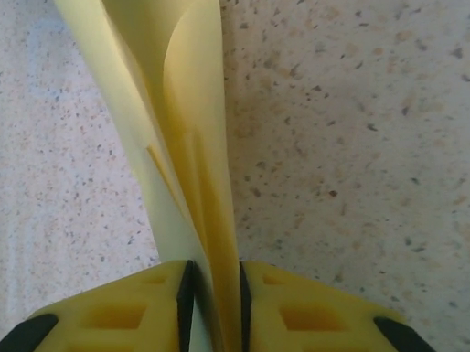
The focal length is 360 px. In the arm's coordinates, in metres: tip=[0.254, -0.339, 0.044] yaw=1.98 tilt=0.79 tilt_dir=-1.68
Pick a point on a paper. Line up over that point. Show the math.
Paper: pixel (137, 2)
Where the gripper would land: (214, 278)
Gap right in the image ~ -0.050 m
Gap up in the image ~ 0.083 m
Image right, in the arm's axes = (cos(yaw), sin(yaw)) = (cos(1.98), sin(1.98)) = (-0.398, 0.917)
Image up, in the arm's axes = (-sin(yaw), cos(yaw)) = (-0.917, -0.398)
Move = gap right * image right + gap up * image up = -0.050 * (-0.398, 0.917) + 0.083 * (-0.917, -0.398) = (-0.056, -0.079) m
Goal = tip + move = (0.254, -0.339) + (-0.056, -0.079) = (0.198, -0.418) m
Distance to move = sqrt((-0.056)**2 + (-0.079)**2) = 0.097 m
Already lined up (within 0.02 m)? 0.097 >= 0.02, so no
